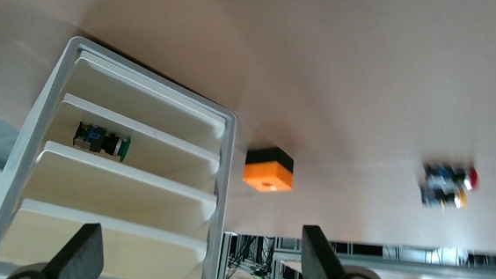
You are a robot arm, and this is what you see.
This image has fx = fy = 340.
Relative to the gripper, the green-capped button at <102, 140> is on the left.
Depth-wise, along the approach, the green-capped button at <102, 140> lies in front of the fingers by 33.1 centimeters.
